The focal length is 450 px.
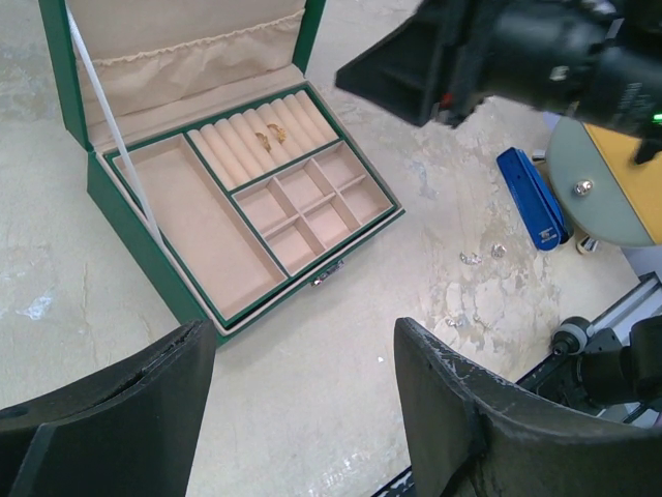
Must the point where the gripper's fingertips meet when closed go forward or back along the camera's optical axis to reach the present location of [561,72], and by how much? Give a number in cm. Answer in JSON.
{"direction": "forward", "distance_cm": 8.9}

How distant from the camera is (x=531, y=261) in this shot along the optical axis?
60.3 centimetres

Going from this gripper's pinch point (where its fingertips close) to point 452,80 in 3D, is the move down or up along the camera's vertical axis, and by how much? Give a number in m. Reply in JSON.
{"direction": "up", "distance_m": 0.126}

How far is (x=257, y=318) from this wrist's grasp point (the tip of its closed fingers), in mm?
192

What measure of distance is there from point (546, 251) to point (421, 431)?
577 millimetres

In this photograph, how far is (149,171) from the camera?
1.156 feet

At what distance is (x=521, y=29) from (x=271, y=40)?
238mm

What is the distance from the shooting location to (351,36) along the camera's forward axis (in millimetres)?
608

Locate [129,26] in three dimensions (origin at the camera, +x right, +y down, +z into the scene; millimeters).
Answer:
(-134, -147, 292)

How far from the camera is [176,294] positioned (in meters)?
0.331

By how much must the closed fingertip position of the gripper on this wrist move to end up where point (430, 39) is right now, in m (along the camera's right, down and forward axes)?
(0.069, -0.150, 0.117)

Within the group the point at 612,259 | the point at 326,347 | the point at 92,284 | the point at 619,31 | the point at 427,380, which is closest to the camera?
the point at 427,380

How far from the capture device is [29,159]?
0.353m

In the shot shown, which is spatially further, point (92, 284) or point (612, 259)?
point (612, 259)

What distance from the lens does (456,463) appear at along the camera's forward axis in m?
0.081

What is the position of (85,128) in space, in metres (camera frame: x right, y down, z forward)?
(-0.173, -0.084, 0.309)

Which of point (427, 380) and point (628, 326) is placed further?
point (628, 326)

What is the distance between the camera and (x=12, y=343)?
303mm

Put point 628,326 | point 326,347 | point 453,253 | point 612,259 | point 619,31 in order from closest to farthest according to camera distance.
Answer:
point 619,31
point 326,347
point 453,253
point 628,326
point 612,259

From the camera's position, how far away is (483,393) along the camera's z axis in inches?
3.23

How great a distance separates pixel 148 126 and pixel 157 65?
48 mm

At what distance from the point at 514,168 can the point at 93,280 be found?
1.819 ft

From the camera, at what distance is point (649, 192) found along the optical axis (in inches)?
22.31

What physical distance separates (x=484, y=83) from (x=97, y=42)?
24.3cm

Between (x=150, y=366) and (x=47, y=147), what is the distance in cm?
34.8

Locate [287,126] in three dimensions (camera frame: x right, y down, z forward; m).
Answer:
(-0.042, -0.115, 0.421)

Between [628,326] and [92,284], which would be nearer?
[92,284]
